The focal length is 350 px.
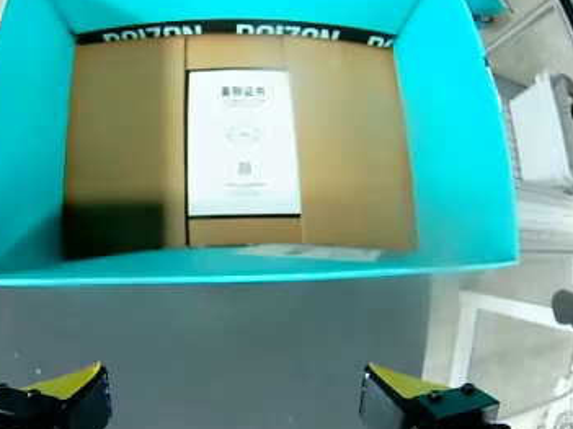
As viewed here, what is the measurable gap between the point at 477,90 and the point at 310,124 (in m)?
0.179

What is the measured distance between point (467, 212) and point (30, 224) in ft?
1.298

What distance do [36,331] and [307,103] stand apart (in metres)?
0.402

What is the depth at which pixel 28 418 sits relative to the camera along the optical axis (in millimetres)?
51

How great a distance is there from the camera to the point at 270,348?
0.339 meters

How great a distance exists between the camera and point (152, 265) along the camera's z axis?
0.235 meters

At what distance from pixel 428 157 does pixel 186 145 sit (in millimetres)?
255

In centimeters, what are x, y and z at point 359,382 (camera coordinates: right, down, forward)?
(8.8, 18.5, 35.0)

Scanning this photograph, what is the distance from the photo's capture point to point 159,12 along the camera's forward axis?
307 millimetres

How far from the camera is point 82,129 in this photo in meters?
0.325

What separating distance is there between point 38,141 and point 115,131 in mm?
89

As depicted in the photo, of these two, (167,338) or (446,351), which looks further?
(446,351)

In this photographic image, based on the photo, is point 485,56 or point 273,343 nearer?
point 485,56

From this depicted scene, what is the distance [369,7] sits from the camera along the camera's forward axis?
0.321 metres

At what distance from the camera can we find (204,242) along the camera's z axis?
0.338 m

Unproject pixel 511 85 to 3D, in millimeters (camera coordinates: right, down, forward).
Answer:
(1023, -596, 1229)

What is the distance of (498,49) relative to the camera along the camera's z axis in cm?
124.5

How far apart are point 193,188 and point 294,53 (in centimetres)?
19.5

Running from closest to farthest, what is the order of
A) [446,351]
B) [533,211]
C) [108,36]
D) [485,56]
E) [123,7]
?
[485,56], [123,7], [108,36], [446,351], [533,211]

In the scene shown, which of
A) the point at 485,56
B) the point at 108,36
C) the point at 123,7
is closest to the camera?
the point at 485,56

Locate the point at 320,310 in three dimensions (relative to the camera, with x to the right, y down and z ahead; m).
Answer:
(0.037, 0.099, 0.350)

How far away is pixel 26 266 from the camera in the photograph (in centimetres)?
23.1
